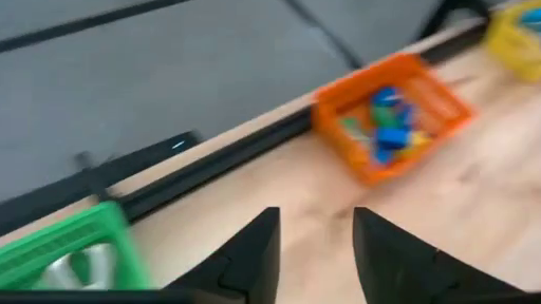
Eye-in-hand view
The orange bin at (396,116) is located 0.331 metres from the end effector's fingertips.
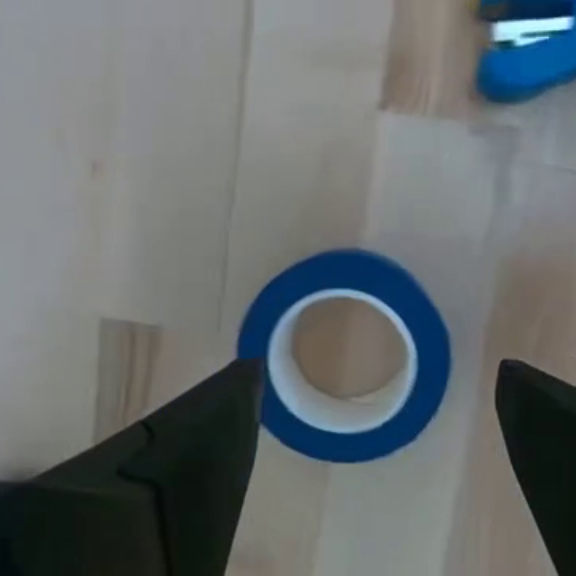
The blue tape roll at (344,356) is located 0.063 metres from the end effector's fingertips.
